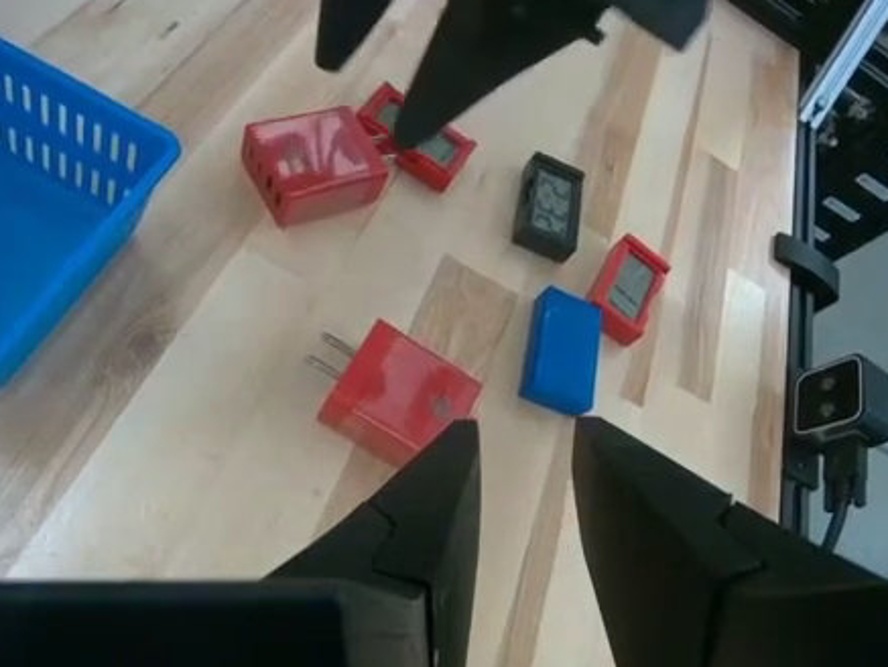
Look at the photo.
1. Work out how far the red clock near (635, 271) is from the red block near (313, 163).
19.6 cm
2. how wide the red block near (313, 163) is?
6.0 cm
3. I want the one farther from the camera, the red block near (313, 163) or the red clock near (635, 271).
the red clock
